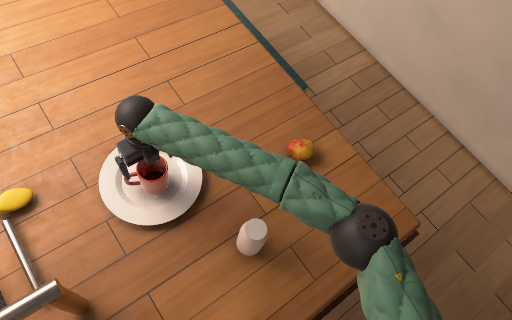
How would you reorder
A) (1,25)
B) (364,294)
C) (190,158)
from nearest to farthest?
1. (364,294)
2. (190,158)
3. (1,25)

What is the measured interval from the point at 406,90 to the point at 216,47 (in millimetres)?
1593

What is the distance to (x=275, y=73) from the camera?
4.254 ft

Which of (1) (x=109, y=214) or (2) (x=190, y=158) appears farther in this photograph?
(1) (x=109, y=214)

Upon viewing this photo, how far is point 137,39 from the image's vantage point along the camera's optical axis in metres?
1.273

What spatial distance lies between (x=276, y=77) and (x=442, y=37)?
4.269ft

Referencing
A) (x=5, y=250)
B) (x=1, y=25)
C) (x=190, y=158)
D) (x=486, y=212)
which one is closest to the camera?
(x=190, y=158)

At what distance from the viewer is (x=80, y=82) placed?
45.51 inches

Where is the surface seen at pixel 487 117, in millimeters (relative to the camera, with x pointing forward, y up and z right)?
(2065, 239, 1302)

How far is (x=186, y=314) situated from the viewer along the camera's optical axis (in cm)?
89.3

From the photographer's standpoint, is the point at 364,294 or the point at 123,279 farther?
the point at 123,279

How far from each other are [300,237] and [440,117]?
172.3 centimetres

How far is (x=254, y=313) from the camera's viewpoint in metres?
0.918

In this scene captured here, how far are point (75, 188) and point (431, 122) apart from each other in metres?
2.109

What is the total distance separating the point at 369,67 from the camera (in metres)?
2.474

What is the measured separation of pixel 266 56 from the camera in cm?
132.8

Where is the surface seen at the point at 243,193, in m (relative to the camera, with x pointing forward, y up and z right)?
(1.065, -0.097, -0.036)

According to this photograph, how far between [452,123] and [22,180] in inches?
88.91

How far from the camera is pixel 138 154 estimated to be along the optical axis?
826 mm

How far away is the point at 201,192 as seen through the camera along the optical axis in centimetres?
104.6

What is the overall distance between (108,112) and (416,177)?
5.631ft

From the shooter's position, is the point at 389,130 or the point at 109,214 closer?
the point at 109,214

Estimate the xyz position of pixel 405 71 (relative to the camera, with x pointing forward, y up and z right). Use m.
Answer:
(2.365, 0.570, 0.963)
